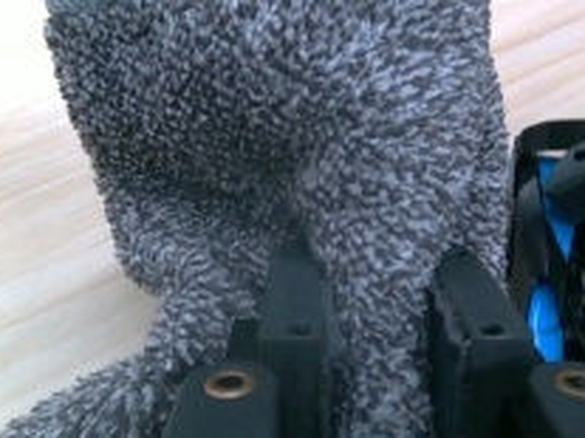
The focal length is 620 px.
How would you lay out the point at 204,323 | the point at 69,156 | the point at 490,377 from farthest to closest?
the point at 69,156 > the point at 204,323 > the point at 490,377

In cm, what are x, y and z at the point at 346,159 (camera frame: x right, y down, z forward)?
(0.7, -0.7, 7.6)

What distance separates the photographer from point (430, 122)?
3.01 inches

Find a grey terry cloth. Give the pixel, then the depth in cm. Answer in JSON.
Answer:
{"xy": [275, 94], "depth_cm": 8.0}

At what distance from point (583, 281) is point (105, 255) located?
0.411 feet

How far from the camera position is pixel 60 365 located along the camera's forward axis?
152mm

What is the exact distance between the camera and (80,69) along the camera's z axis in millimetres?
92

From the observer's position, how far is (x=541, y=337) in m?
0.145

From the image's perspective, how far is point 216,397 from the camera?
6.2 centimetres

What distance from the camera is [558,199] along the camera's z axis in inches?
6.15

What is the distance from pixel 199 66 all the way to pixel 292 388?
1.73 inches

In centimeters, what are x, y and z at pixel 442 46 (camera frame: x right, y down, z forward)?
(1.9, -2.2, 7.9)

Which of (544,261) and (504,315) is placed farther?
(544,261)

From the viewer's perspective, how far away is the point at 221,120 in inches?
3.36

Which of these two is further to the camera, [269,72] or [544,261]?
[544,261]

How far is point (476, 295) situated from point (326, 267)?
1.9 centimetres

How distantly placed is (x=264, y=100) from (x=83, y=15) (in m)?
0.030

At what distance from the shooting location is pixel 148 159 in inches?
3.75
